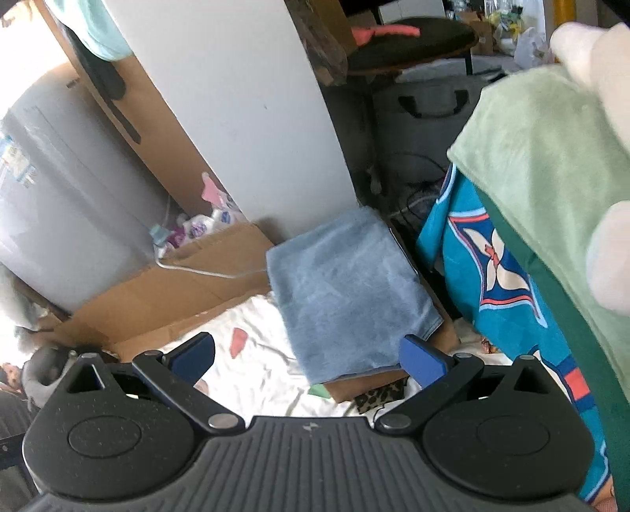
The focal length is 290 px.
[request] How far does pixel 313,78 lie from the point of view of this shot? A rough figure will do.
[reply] Depth: 42 centimeters.
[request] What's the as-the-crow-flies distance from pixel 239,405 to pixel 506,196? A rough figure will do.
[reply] About 63 centimeters.
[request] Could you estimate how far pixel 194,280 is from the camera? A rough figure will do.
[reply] Close to 68 centimeters.
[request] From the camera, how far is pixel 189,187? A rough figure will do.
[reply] Roughly 83 centimeters.
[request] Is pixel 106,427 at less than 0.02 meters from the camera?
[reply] nope
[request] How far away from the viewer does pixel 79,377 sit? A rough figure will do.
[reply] 6 centimeters, roughly.
